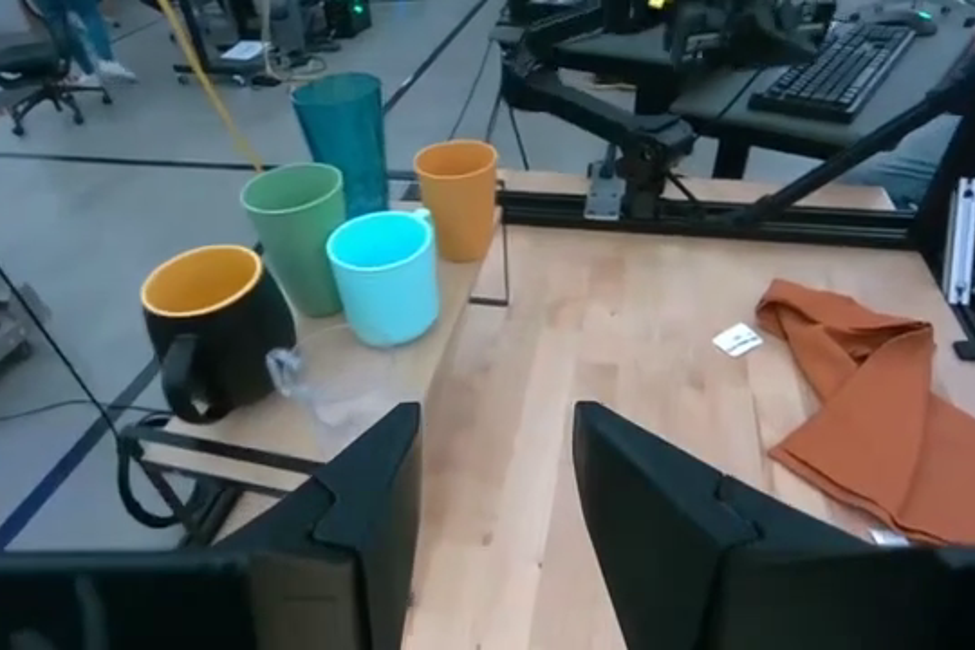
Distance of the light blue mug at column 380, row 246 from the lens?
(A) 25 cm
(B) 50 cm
(B) 50 cm
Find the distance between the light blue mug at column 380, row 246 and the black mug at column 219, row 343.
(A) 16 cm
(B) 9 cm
(A) 16 cm
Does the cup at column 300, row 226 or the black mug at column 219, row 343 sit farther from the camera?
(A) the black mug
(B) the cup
(B) the cup
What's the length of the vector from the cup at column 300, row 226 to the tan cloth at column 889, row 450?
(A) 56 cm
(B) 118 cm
(A) 56 cm
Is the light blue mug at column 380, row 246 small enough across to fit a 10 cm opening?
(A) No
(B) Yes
(B) Yes
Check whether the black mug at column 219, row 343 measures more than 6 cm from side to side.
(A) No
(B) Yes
(B) Yes
